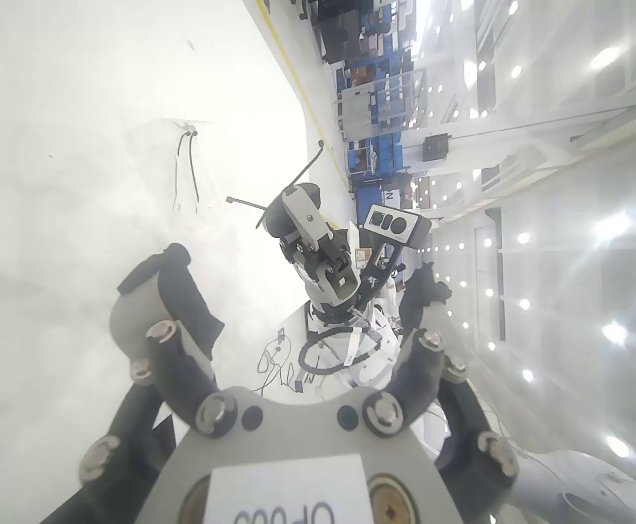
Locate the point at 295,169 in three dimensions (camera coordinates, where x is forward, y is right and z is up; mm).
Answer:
(610, -29, 250)

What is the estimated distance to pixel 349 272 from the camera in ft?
0.694

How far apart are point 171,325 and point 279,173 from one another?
490 mm

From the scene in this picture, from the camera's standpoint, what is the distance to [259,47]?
0.446m

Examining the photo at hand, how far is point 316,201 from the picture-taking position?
0.197 m

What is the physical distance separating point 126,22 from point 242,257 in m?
0.268

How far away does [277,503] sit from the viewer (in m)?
0.042

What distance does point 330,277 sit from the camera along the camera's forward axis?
0.689 feet

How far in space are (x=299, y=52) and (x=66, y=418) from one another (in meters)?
3.559

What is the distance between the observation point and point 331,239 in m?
0.191

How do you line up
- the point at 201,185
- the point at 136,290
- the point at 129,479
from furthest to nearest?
the point at 201,185, the point at 136,290, the point at 129,479

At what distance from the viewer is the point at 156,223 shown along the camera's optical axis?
218mm

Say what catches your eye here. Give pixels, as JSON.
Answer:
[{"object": "side strand", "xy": [243, 203]}]

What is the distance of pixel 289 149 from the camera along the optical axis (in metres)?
0.584

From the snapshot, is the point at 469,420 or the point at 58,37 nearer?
the point at 469,420

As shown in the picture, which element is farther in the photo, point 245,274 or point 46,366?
point 245,274

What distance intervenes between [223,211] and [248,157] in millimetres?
130

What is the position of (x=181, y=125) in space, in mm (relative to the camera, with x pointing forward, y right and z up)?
(253, -142, 154)
